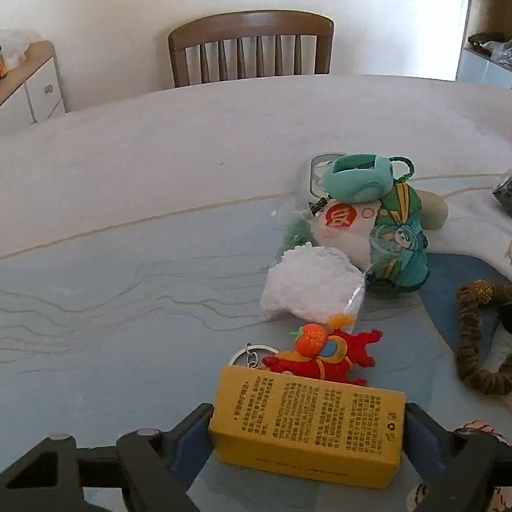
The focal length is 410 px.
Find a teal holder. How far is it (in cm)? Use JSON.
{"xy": [358, 176], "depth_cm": 20.2}
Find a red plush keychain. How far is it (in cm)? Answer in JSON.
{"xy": [328, 354], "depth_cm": 17.8}
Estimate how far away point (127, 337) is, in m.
0.201
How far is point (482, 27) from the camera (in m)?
2.320
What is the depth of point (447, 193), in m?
0.305
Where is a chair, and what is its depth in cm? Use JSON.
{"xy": [253, 25], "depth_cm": 87.1}
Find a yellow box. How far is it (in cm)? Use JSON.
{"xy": [306, 424], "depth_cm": 13.5}
